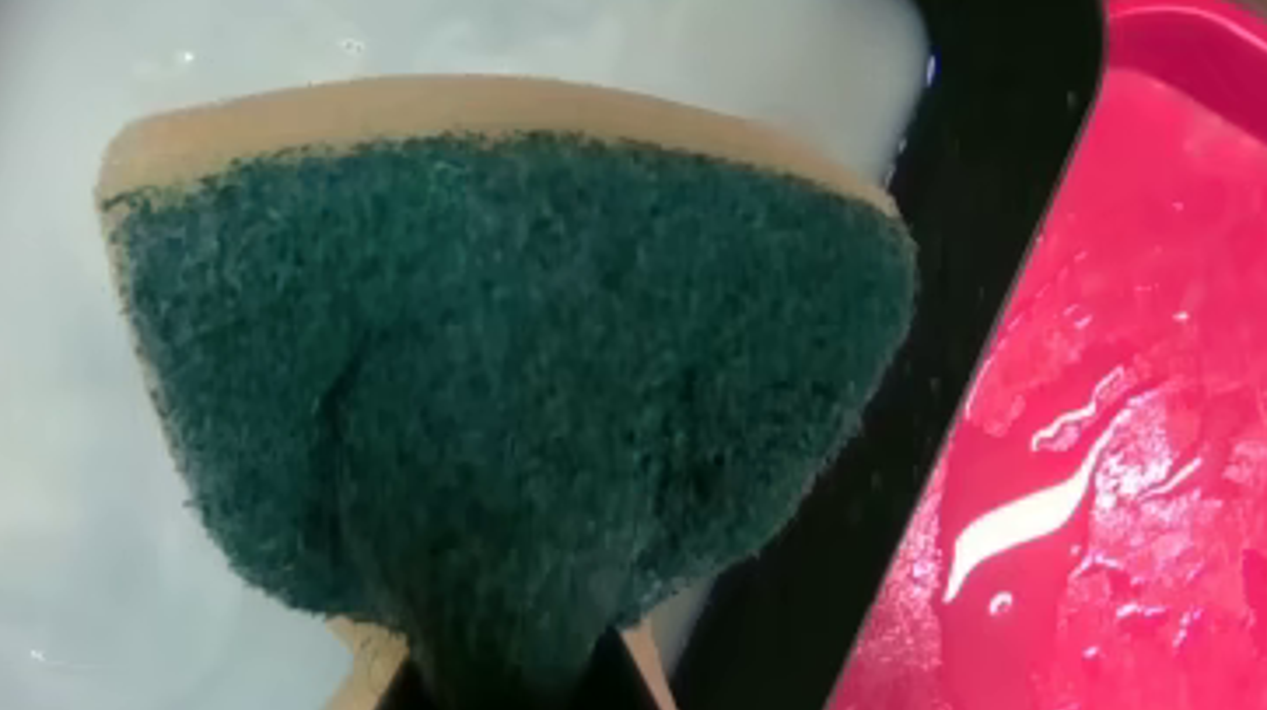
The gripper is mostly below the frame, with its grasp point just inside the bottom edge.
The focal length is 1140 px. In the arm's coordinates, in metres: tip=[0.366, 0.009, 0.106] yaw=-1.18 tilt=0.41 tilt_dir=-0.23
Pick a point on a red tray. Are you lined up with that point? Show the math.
Red tray: pixel (1265, 582)
Spot straight below the gripper: (511, 688)
Gap right in the image ≈ 0.213 m
Gap up in the image ≈ -0.056 m (measured parallel to the ground, though from here the point appears above the landing spot)
Image right, in the arm's axes = (cos(yaw), sin(yaw)) = (cos(-1.18), sin(-1.18)) = (0.381, -0.925)
Image up, in the arm's axes = (-sin(yaw), cos(yaw)) = (0.925, 0.381)
Move = gap right · image right + gap up · image up = 0.213 · (0.381, -0.925) + (-0.056) · (0.925, 0.381) = (0.029, -0.218) m
Goal = tip + move = (0.366, 0.009) + (0.029, -0.218) = (0.395, -0.209) m
Distance to move = √(0.029² + (-0.218)²) = 0.220 m
Lined up (within 0.02 m)? 0.220 ≥ 0.02, so no
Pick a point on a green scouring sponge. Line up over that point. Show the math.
Green scouring sponge: pixel (516, 299)
Spot straight below the gripper: (511, 688)
Gap right in the image ≈ -0.005 m
Gap up in the image ≈ 0.036 m
Image right, in the arm's axes = (cos(yaw), sin(yaw)) = (cos(-1.18), sin(-1.18)) = (0.381, -0.925)
Image up, in the arm's axes = (-sin(yaw), cos(yaw)) = (0.925, 0.381)
Move = gap right · image right + gap up · image up = -0.005 · (0.381, -0.925) + 0.036 · (0.925, 0.381) = (0.031, 0.018) m
Goal = tip + move = (0.366, 0.009) + (0.031, 0.018) = (0.397, 0.027) m
Distance to move = √(0.031² + 0.018²) = 0.036 m
Lined up before moving (within 0.02 m)? 0.036 ≥ 0.02, so no
